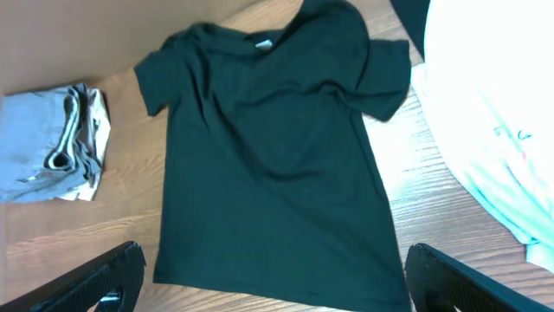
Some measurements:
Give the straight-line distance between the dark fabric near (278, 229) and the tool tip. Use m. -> 0.424 m
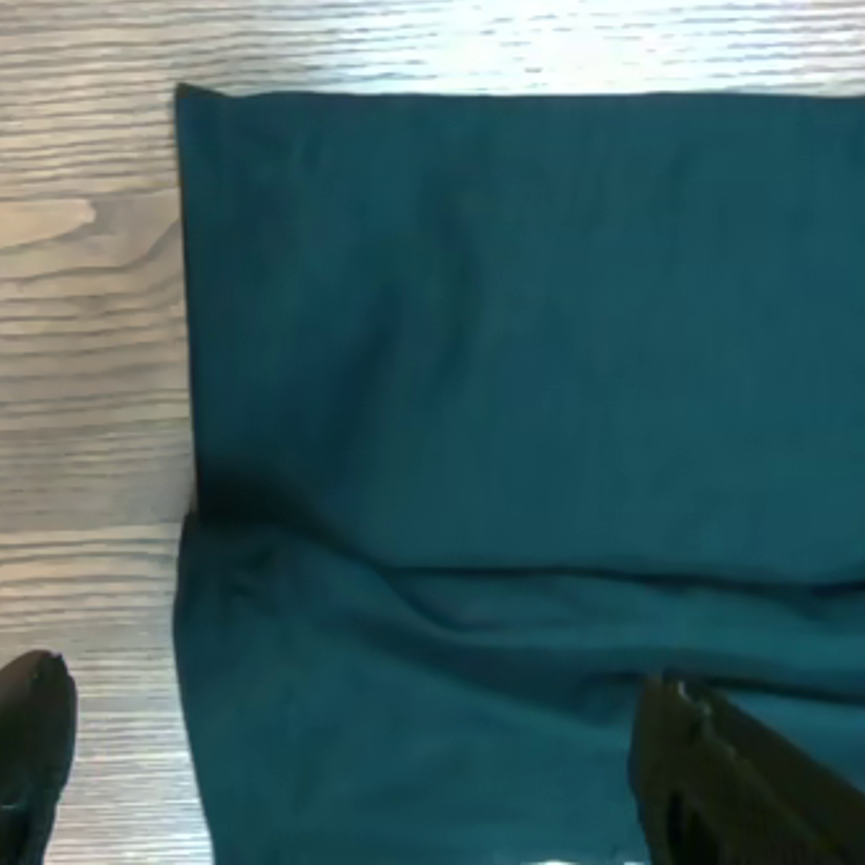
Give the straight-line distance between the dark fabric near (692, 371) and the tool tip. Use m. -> 0.254 m
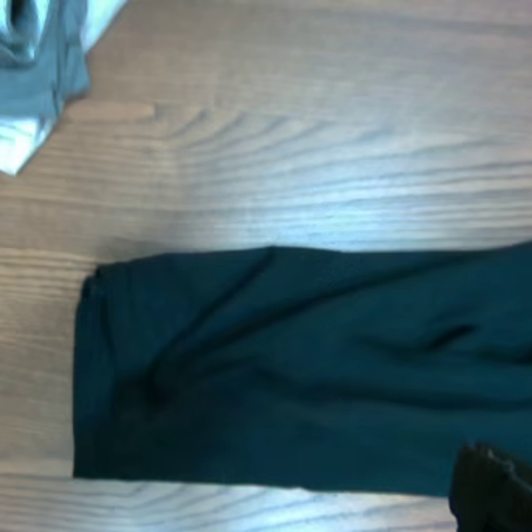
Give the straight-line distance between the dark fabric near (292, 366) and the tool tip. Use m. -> 0.304 m
